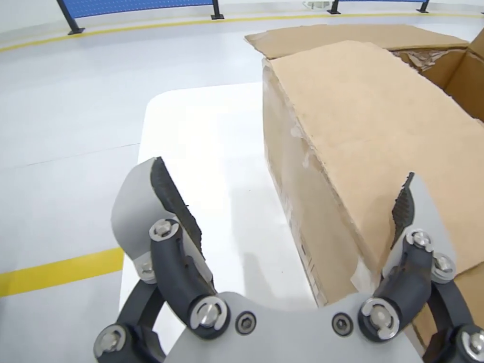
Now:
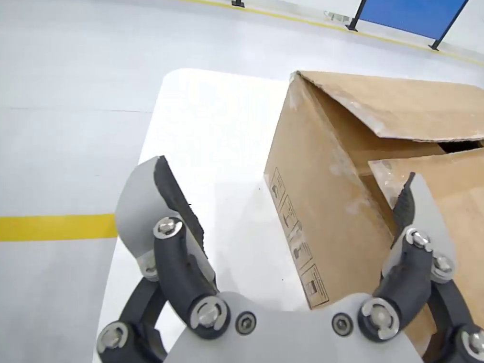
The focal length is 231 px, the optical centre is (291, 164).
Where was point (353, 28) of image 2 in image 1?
[336, 11]
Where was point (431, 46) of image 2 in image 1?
[419, 10]
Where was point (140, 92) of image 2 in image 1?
[142, 123]
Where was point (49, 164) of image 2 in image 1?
[73, 208]
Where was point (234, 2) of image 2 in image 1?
[213, 16]
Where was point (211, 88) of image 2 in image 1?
[192, 105]
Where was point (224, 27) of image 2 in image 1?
[209, 43]
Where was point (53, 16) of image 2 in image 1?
[49, 71]
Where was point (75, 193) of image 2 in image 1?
[101, 230]
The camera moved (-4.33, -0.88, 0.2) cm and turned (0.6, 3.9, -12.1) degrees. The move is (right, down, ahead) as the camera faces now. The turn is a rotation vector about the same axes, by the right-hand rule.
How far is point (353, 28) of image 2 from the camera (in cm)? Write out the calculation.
In image 1: (336, 11)
Lens distortion: small
With the camera's turn undone = (336, 11) rotated by (-0.6, -3.9, 12.1) degrees = (350, 28)
Disparity in x = 350 − 353 = -3 px, too small to triangulate
Depth ≈ 291.3 cm
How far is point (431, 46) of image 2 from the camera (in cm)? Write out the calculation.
In image 1: (419, 10)
Lens distortion: too large to triangulate
Depth ≈ 333.9 cm
